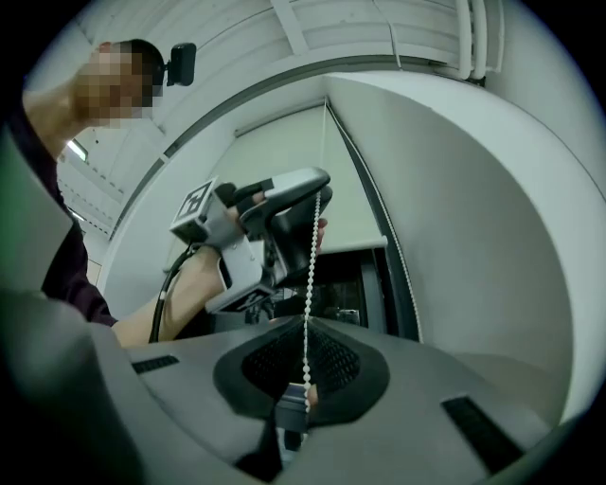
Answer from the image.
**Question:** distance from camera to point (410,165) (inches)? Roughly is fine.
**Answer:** 7 inches

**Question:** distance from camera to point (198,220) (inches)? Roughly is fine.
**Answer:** 5 inches

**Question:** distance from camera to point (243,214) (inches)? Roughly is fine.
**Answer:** 6 inches

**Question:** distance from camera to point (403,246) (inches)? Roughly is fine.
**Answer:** 10 inches

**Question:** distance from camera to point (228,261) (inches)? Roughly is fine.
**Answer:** 6 inches

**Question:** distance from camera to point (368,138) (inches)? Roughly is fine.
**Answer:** 12 inches

